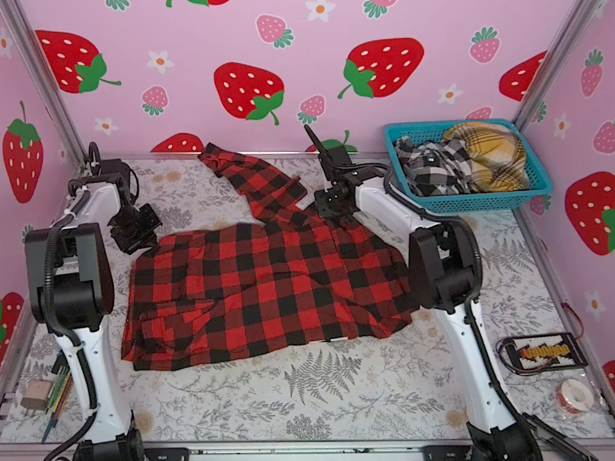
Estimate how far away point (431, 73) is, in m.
1.085
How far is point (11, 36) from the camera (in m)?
0.945
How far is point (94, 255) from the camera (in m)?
0.581
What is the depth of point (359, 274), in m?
0.990
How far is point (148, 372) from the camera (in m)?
0.860
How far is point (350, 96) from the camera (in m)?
1.129
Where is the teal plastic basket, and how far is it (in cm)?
(458, 163), 110.2 cm
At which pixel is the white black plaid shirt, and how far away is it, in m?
(437, 168), 1.063 m
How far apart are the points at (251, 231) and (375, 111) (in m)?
0.463
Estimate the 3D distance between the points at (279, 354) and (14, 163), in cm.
69.6
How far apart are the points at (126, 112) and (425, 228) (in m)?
0.825
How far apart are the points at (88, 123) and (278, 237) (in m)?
0.602
